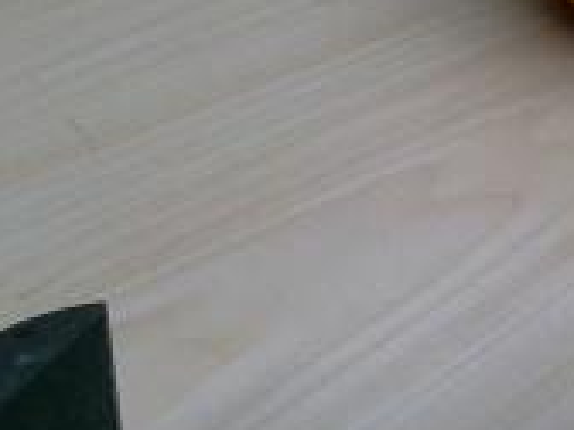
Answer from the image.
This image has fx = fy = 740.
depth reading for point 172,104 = 9 in
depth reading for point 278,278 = 7 in
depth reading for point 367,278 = 7 in
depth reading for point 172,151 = 8 in
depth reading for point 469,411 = 6 in
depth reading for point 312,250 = 7 in
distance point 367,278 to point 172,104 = 3 in
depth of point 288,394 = 6 in
